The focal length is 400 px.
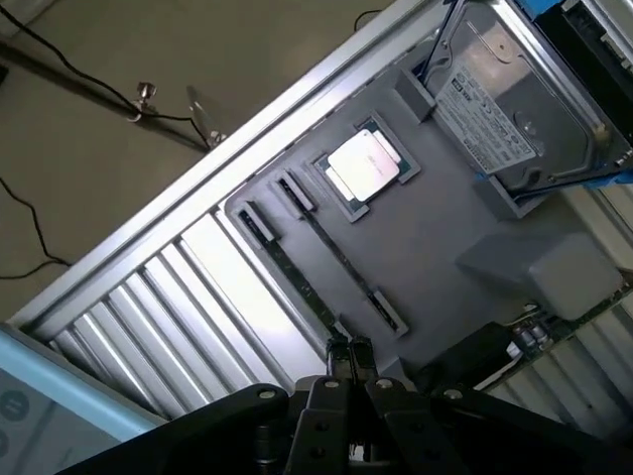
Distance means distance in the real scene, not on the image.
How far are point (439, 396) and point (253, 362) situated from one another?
0.240 metres

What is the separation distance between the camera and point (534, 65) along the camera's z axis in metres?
0.156

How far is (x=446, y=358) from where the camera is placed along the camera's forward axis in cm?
26.1

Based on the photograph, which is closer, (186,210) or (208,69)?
(186,210)

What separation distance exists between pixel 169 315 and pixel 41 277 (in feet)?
3.916

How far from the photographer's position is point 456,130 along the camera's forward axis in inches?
10.53

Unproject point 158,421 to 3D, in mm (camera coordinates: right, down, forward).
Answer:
(-120, 140, 299)

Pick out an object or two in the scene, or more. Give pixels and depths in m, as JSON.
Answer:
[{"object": "tray", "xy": [448, 237], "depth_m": 0.296}, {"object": "white label", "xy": [484, 123], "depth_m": 0.224}, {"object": "ram", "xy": [573, 314], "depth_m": 0.160}, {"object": "silver processor chip", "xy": [363, 163], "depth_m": 0.287}]

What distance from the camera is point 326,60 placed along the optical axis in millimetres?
309

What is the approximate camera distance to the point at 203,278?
0.324 m

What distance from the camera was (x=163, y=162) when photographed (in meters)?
1.213

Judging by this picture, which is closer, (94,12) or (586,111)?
(586,111)

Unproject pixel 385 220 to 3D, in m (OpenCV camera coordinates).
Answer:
(0.052, -0.013, 0.300)

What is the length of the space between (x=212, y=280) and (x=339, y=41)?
1.042 m

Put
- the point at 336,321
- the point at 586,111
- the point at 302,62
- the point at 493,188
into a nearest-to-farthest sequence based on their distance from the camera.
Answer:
the point at 586,111 < the point at 493,188 < the point at 336,321 < the point at 302,62

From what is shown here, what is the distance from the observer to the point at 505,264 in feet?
0.664

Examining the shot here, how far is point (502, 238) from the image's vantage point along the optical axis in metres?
0.266

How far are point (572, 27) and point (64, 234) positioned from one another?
4.639ft
